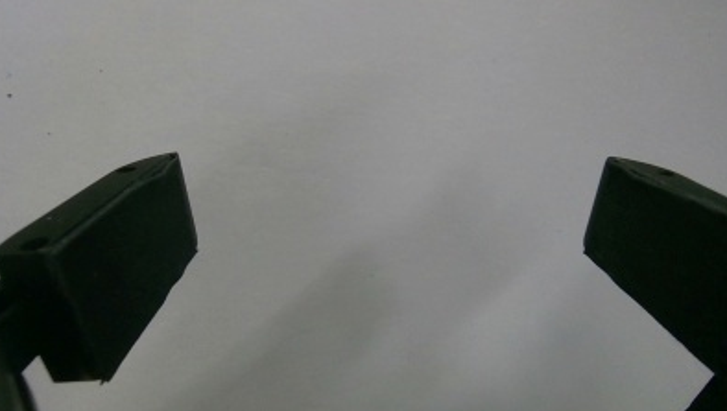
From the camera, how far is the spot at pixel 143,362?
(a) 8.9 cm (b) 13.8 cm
b

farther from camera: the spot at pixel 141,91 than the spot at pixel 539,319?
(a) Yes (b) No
a

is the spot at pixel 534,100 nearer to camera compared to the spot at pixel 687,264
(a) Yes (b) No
b

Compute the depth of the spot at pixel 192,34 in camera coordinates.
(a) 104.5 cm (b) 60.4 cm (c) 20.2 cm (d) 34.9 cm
c

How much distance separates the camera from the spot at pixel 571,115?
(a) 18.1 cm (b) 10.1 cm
a

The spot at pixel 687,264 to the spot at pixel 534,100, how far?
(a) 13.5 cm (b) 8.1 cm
a

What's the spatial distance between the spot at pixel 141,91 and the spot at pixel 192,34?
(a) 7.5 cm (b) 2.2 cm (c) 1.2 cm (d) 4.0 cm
d

